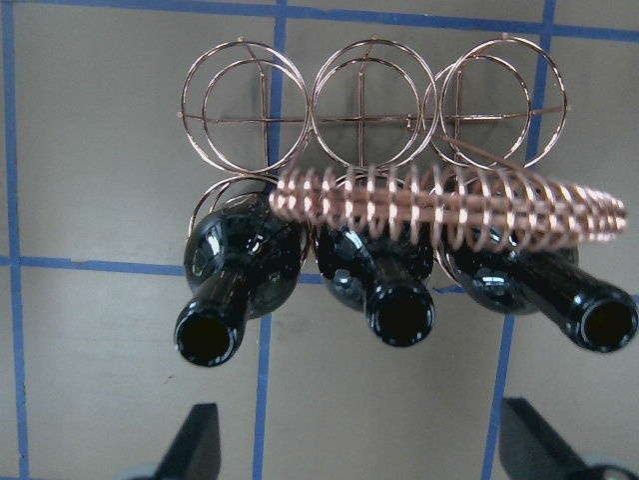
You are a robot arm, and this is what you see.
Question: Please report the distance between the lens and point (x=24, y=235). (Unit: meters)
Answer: About 0.437 meters

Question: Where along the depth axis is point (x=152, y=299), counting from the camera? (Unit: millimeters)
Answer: About 448 millimeters

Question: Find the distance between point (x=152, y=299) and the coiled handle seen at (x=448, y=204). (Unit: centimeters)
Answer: About 37.1 centimeters

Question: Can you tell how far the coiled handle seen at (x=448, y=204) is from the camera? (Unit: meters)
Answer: About 0.149 meters

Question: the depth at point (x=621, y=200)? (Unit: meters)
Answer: About 0.430 meters

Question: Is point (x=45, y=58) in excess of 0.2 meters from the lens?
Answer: Yes

